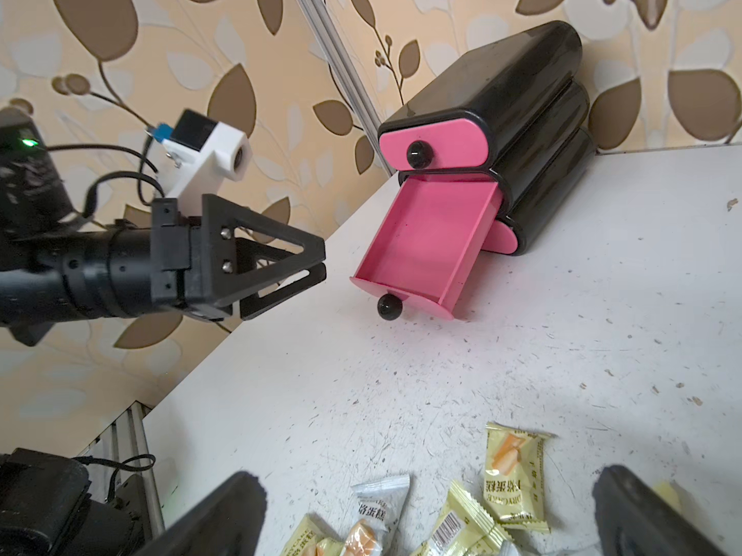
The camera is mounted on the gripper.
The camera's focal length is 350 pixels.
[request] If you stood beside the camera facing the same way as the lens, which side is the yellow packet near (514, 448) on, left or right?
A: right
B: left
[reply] A
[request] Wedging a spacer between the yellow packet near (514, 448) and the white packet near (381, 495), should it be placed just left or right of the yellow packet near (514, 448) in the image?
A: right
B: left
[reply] B
